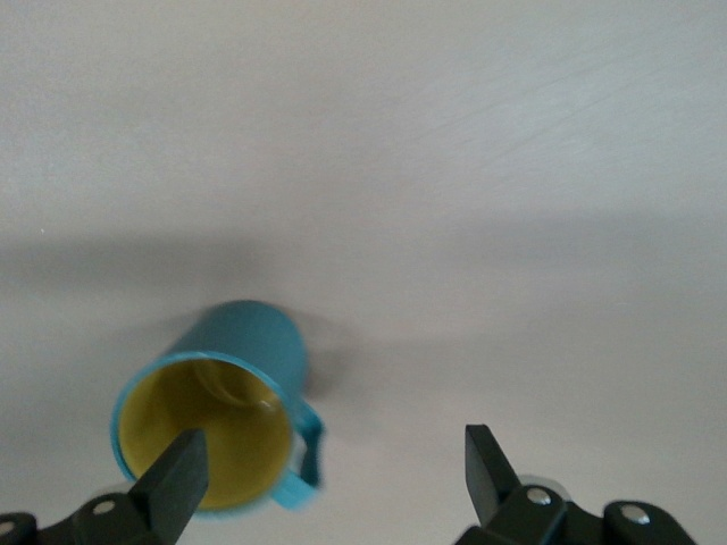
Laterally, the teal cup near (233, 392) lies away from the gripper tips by 3in left.
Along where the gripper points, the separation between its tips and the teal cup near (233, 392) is 5in.
